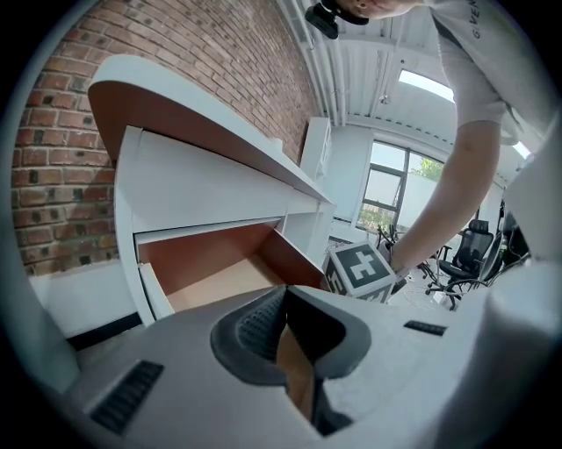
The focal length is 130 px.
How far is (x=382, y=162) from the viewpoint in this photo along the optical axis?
2.52 meters

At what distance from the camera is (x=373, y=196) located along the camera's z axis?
2702 millimetres

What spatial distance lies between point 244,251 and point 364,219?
3.17 meters

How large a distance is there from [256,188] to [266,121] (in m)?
1.07

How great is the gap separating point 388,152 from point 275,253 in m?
3.72

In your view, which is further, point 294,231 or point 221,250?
point 294,231

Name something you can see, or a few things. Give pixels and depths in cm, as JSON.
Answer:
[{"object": "desk drawer", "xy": [211, 252], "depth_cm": 18.4}]

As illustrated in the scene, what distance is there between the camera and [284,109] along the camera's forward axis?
1.07 meters

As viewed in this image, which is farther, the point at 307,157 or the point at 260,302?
the point at 307,157

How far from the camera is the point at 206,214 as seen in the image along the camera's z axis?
0.433 feet

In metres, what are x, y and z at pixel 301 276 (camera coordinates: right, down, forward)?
(0.047, 0.138, 0.326)

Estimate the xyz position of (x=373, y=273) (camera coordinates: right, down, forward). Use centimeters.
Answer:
(10.4, 5.8, 13.0)

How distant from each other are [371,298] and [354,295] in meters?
0.03

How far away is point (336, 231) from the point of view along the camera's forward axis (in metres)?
2.78

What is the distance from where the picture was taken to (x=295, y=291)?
0.10 metres

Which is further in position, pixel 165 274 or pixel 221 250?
pixel 221 250

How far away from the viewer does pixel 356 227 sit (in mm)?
2750

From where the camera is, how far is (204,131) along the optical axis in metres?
0.07
